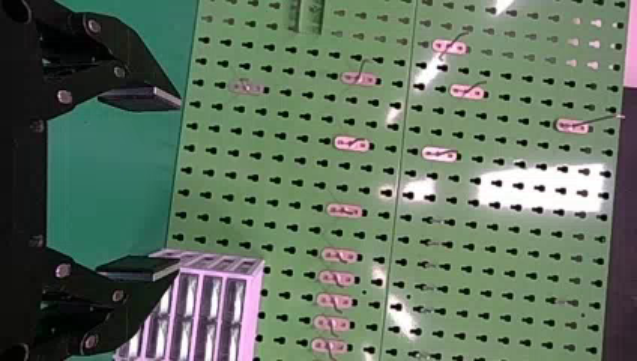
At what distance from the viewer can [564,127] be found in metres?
0.734

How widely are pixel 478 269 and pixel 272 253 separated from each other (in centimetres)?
46.1

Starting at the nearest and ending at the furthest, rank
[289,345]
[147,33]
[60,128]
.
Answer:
[60,128] → [147,33] → [289,345]

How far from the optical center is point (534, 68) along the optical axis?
73.9cm

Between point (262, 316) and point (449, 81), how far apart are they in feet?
2.251

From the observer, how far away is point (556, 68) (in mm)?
740

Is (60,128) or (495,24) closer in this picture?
(60,128)

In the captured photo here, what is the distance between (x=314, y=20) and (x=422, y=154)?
0.392 metres

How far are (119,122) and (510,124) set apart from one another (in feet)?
2.561

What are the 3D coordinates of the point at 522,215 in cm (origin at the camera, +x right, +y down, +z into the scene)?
(46.1, 7.5, 72.7)

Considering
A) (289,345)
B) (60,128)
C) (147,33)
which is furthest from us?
(289,345)

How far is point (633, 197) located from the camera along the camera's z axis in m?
1.017

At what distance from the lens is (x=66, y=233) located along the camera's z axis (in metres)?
0.415

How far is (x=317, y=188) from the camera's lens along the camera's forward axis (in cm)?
72.1

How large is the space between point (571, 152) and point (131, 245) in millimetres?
943

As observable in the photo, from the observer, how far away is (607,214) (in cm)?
72.8

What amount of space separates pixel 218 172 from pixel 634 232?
125.8cm

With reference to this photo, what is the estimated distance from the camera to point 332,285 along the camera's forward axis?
0.716 meters

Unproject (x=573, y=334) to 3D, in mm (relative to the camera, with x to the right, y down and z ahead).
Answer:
(571, 339, 719)

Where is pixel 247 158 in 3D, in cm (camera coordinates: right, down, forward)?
(-15.7, -5.3, 72.2)

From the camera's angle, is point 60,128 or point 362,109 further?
point 362,109

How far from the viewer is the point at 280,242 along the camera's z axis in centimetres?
71.7
